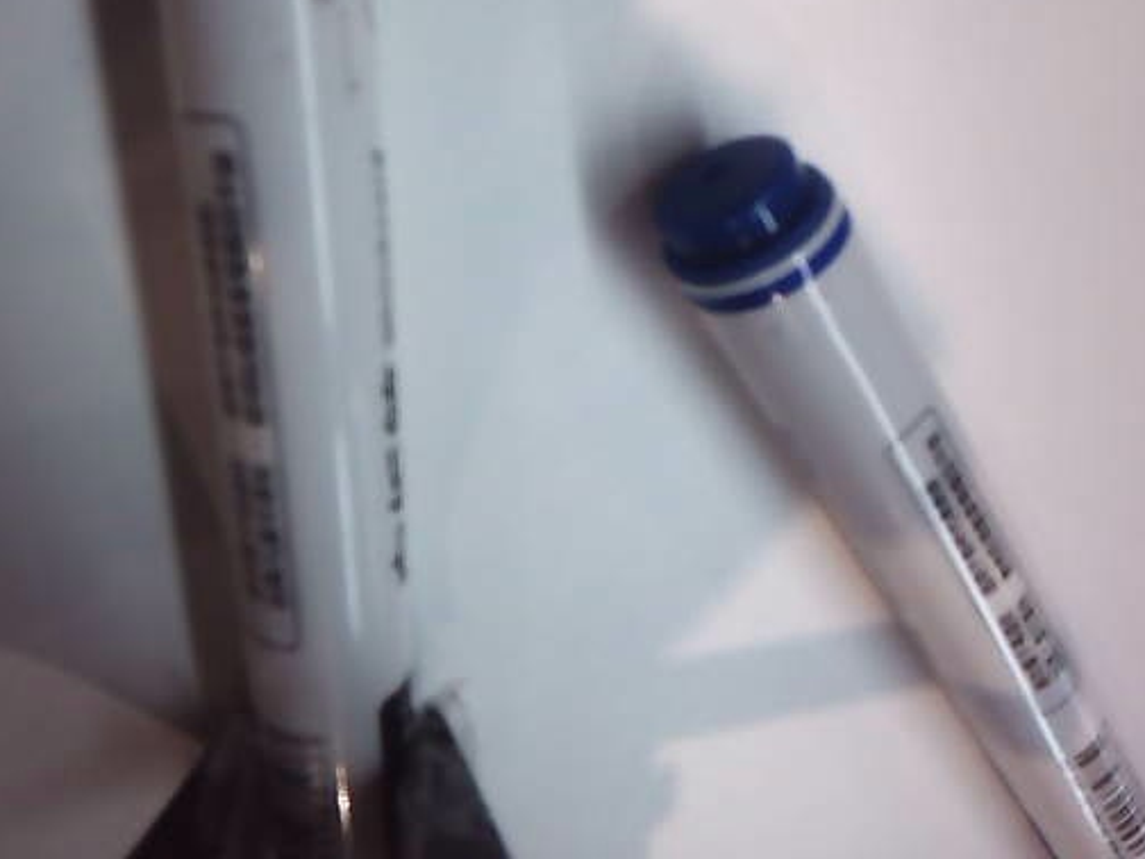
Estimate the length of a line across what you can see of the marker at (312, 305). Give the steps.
Real size ≈ 1.4 cm
Endpoints: (209, 319), (389, 296)
Size in the image = √((389 - 209)² + (319 - 296)²) = 181 px
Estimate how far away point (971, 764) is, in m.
0.136
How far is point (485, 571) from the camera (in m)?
0.107
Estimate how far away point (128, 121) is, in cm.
8.2
